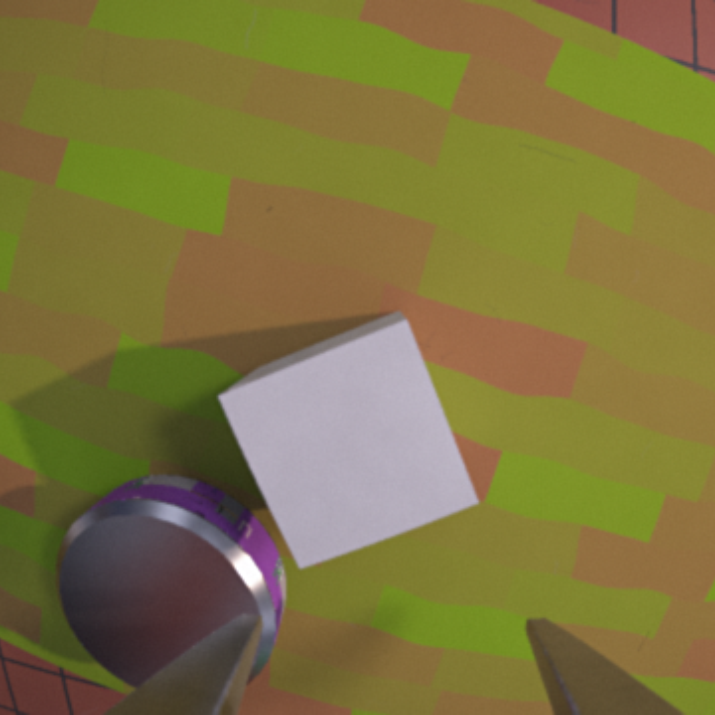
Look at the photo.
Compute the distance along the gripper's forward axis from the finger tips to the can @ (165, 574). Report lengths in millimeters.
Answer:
21
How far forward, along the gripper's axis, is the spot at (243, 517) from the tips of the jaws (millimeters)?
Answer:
44
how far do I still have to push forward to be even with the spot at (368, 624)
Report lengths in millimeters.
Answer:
56
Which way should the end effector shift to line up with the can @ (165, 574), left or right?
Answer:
left
